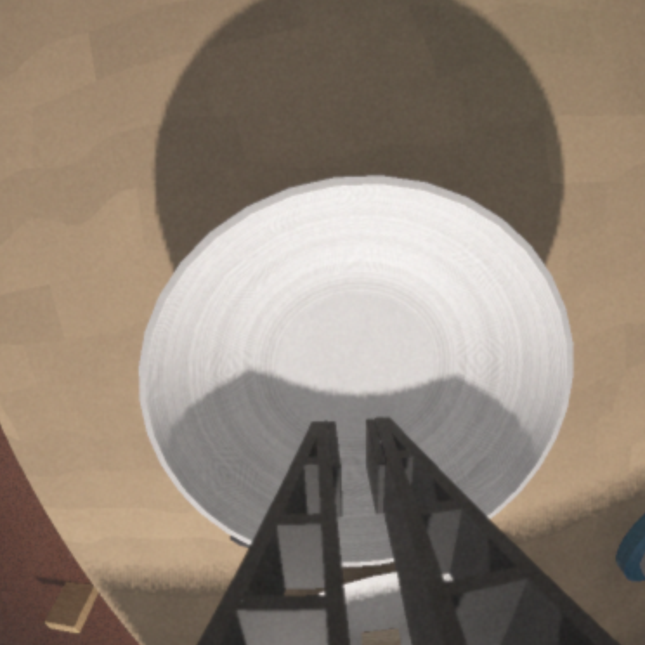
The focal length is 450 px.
how far do the fingers have to go forward to get to the spot at pixel column 368, row 207
(Unit: m) Leave out the unit.

0.061

How far do the fingertips need to slide left or right to match up with the bowl seen at column 352, row 349, in m? Leave out the unit. Positive means left.

-0.010

Distance-wise, which is closer to the fingertips: the spot at pixel column 368, row 101 or the spot at pixel column 631, row 274?

spot at pixel column 368, row 101

sideways move needed to align with the spot at pixel column 368, row 207, in m? Leave out the unit. Use signs: + is left.

-0.012

Report the distance the bowl seen at column 352, row 349 lies ahead of the fingertips along the gripper's heading. (Unit: m) Leave out the unit.

0.089

